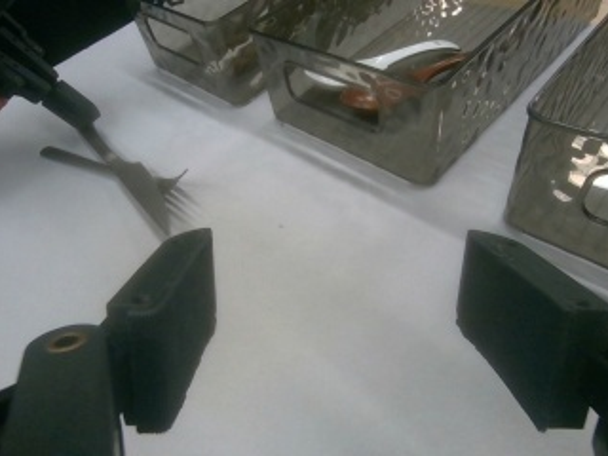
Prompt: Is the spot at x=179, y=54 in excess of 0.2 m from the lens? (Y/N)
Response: Y

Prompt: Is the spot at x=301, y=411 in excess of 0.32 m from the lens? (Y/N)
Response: N

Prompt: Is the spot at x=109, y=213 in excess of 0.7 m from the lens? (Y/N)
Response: N

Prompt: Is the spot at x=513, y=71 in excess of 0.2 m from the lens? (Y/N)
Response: Y

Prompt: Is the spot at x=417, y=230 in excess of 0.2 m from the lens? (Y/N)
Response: Y

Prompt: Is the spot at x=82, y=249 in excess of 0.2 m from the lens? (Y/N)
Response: Y

